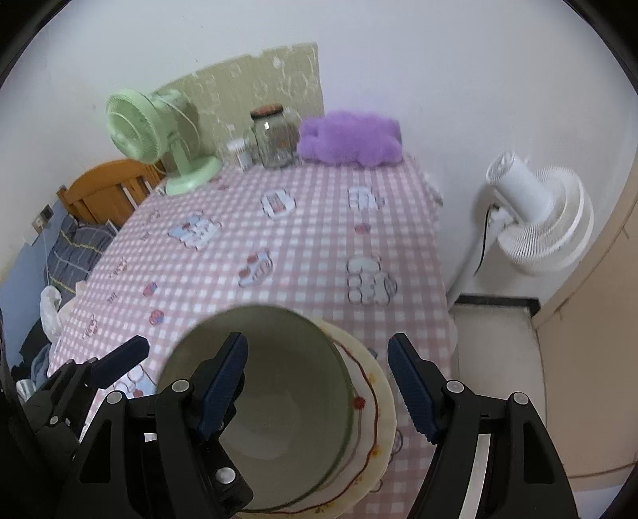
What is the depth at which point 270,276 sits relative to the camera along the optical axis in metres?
0.330

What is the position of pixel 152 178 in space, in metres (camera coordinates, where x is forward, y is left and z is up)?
(0.653, 0.559, 0.325)

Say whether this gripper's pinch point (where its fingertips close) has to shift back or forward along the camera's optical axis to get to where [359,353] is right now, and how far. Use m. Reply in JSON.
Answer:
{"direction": "forward", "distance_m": 0.076}

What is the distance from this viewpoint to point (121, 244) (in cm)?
44.3

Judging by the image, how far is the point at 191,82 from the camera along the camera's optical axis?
1.411ft

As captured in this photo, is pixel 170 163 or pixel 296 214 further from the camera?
pixel 170 163

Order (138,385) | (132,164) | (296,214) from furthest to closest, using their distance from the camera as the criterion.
(132,164), (296,214), (138,385)

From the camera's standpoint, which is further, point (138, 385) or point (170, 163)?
point (170, 163)

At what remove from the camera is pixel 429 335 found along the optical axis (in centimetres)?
25.1

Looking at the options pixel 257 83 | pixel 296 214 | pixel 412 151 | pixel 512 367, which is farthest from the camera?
pixel 512 367

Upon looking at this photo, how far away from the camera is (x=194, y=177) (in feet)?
1.737

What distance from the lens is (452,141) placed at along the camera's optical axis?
47.2 centimetres

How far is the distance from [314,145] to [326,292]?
345mm

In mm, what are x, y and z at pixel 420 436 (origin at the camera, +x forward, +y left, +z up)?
(186, -101, -158)

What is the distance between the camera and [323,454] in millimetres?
96

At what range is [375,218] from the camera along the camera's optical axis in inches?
14.91

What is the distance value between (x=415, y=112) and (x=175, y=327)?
2.064 ft

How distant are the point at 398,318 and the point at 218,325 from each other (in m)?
0.200

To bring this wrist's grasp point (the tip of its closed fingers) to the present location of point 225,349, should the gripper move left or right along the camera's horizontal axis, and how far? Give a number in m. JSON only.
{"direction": "left", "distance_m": 0.040}

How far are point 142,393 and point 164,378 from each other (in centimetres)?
19.1

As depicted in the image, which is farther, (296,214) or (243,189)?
(243,189)

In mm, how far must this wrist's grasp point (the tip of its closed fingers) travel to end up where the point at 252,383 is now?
54

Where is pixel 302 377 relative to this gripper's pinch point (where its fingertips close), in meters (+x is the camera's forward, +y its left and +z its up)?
(0.000, 0.009, -0.021)

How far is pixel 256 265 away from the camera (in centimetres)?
34.7

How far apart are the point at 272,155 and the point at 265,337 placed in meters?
0.461

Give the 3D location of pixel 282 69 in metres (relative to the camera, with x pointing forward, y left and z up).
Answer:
(0.408, 0.077, 0.459)

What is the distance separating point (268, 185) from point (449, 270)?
727mm
